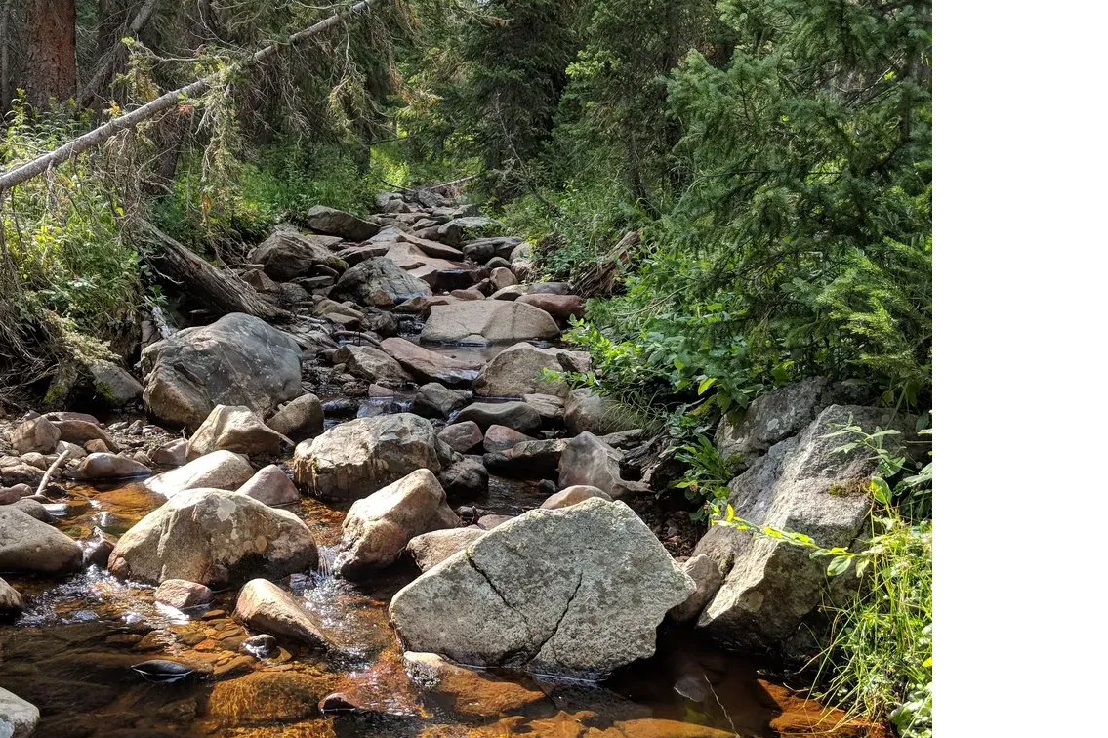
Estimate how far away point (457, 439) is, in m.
8.34
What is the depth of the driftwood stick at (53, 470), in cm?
725.0
